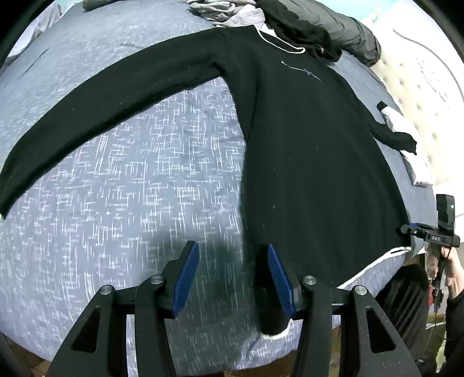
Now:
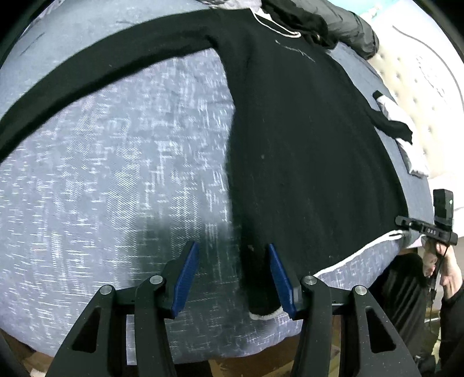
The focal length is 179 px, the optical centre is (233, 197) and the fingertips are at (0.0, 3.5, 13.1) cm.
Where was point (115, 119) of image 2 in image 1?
[131, 162]
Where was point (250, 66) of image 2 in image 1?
[257, 91]
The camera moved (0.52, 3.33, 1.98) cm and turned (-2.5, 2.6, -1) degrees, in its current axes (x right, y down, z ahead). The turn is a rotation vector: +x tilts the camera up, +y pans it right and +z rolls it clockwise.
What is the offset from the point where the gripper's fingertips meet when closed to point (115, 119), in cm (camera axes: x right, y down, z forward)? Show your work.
Same point in image 1: (131, 162)
Lens distortion: too large to triangulate
Depth by eye ≈ 14.0 cm
Right of the camera ≈ -12.1 cm
Down from the camera ≈ -8.0 cm
From the fingertips = (right, down, depth) - fingertips = (-12.1, -8.0, 14.0) - (0.0, 3.5, 13.1) = (-12.1, -11.5, 0.9) cm
If I closed now, would that point be between the fingertips? no
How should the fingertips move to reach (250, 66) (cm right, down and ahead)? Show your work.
Same point in image 1: (257, 91)
Lens distortion: too large to triangulate
Depth by eye ≈ 21.4 cm
Right of the camera ≈ 2.5 cm
Down from the camera ≈ -19.6 cm
From the fingertips = (right, down, depth) - fingertips = (2.5, -19.6, 21.4) - (0.0, 3.5, 13.1) = (2.5, -23.1, 8.3) cm
If I closed now, would that point be between the fingertips? no
